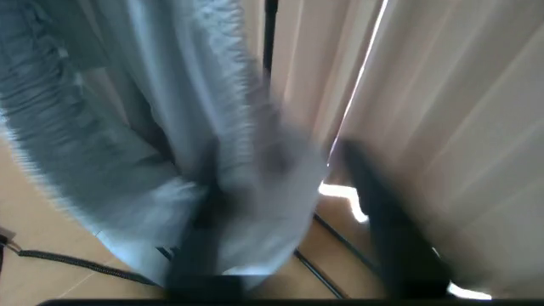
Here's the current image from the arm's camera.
**Question:** Give me the depth of pixel (488, 25).
**Answer:** 52.1 centimeters.

**Question:** depth check: pixel (490, 19) vs pixel (489, 269), which is farther
**Answer:** Pixel (489, 269).

**Question:** Which one is deeper in the image, pixel (524, 51) or pixel (338, 129)?
**Answer:** Pixel (338, 129).

**Question:** Compute the depth of pixel (492, 21) in camera coordinates.
**Answer:** 51.4 centimeters.

**Question:** What's the 3D distance pixel (338, 129) to pixel (492, 21)?
**Answer:** 50.2 centimeters.

